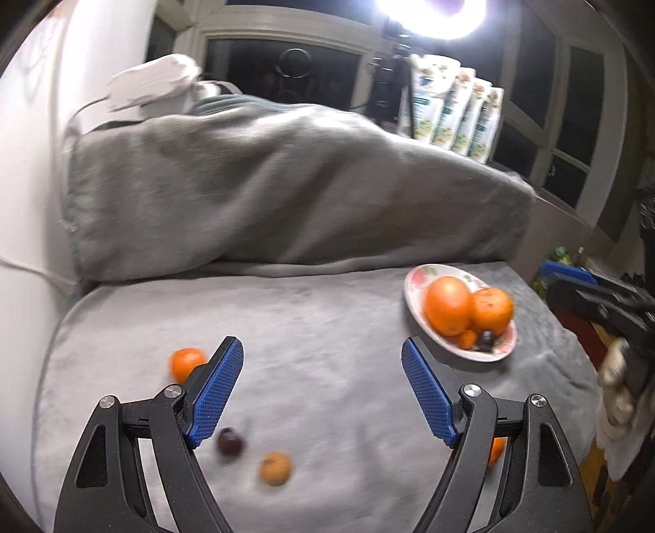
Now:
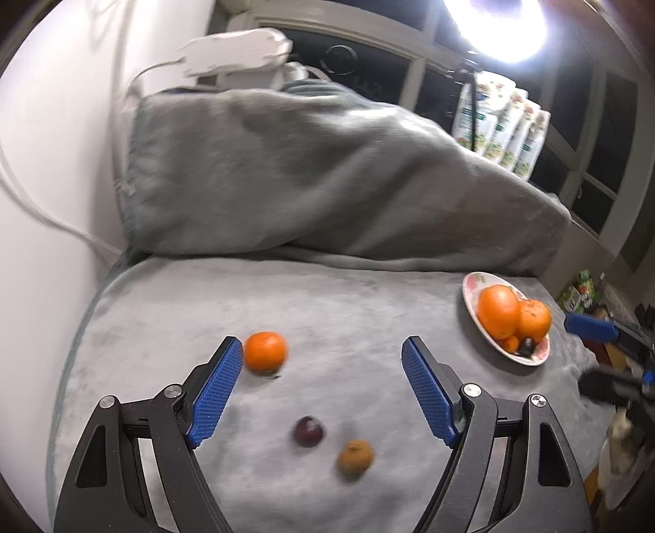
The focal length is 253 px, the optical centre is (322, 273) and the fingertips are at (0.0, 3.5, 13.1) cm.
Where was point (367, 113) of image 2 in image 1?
[276, 118]
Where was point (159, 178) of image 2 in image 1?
[95, 214]
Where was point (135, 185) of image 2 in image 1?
[75, 223]
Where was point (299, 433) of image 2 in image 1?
[220, 445]
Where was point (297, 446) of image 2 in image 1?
[220, 456]
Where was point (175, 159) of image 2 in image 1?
[106, 193]
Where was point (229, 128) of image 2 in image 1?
[147, 157]
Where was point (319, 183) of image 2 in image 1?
[234, 197]
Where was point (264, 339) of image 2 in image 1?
[184, 355]
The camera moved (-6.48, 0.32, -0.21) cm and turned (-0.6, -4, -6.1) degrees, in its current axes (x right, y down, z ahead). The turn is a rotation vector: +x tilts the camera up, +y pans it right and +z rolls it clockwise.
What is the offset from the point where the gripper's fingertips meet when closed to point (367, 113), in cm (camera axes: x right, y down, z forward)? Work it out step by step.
Same point in image 1: (276, 118)
Lens distortion: too large to triangulate
Depth ≈ 23.7 cm
Right of the camera ≈ 4.9 cm
Down from the camera ≈ -17.7 cm
Offset = (right, down, depth) − fingertips = (4.9, -17.7, 23.7) − (0.0, 3.5, 13.1) = (4.9, -21.2, 10.6) cm
Would the fingertips close on that exact spot? no
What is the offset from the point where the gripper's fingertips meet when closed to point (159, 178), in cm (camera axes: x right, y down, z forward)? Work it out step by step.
Same point in image 1: (95, 214)
Lens distortion: too large to triangulate
Depth ≈ 21.1 cm
Right of the camera ≈ -17.2 cm
Down from the camera ≈ -9.9 cm
Offset = (right, down, depth) − fingertips = (-17.2, -9.9, 21.1) − (0.0, 3.5, 13.1) = (-17.2, -13.4, 8.0) cm
Would the fingertips close on that exact spot? no
